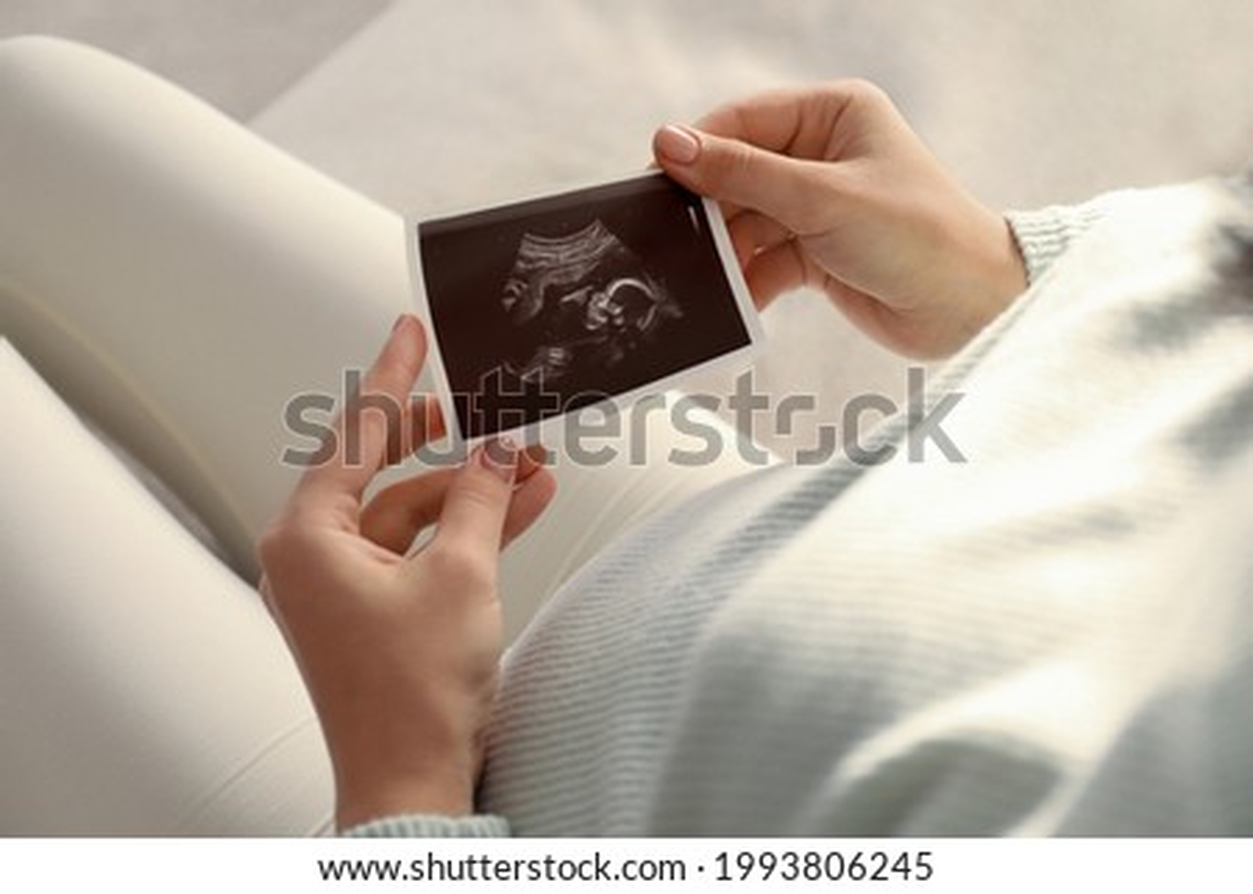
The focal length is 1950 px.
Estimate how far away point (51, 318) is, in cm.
67.8
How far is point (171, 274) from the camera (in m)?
0.654
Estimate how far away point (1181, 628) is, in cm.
47.6
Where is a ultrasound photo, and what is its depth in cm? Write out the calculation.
Pixel: (577, 302)
Endpoints: (432, 330), (736, 268)
Size in the image = √((736 − 432)² + (330 − 268)²) = 310 px
Physical size ≈ 9.8 cm
Distance = focal length × physical size ÷ size in the image = 1950 × 9.8 ÷ 310 = 61.6 cm
